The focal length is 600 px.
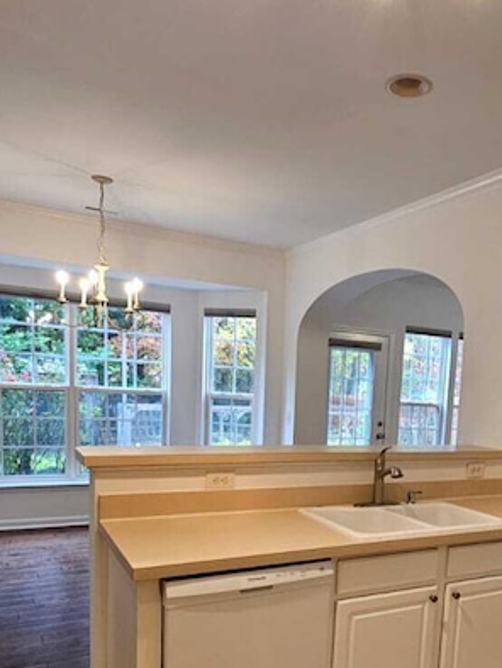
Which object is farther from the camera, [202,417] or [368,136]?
[202,417]

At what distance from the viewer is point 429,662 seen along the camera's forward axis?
212cm

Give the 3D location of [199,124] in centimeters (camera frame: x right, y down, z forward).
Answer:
(-20, -94, 322)

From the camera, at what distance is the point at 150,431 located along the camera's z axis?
20.2 ft

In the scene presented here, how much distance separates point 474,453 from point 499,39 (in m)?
1.78

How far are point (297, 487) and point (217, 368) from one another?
3.67 m

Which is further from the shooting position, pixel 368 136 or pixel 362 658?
pixel 368 136

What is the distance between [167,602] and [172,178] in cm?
290

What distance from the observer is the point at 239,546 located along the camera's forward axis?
195 centimetres

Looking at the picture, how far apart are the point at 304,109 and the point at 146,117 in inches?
30.2

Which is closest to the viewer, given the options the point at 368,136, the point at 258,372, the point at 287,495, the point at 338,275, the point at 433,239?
the point at 287,495

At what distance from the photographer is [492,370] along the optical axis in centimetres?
318

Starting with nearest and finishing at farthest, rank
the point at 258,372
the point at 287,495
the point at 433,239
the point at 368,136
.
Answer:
the point at 287,495, the point at 368,136, the point at 433,239, the point at 258,372

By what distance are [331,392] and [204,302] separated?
4.98ft

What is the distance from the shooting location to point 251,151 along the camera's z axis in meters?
3.50

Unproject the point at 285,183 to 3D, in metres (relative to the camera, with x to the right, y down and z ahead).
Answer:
(0.25, -0.86, 3.95)

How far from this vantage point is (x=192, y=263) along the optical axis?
5.55 metres

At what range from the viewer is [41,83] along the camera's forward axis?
3009 millimetres

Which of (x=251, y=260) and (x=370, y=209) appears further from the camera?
(x=251, y=260)

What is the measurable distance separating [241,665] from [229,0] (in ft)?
7.01

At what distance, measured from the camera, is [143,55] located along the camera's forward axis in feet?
8.66

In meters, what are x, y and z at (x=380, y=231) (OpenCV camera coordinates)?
(0.95, -0.69, 4.41)

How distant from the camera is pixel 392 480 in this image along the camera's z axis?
9.02ft
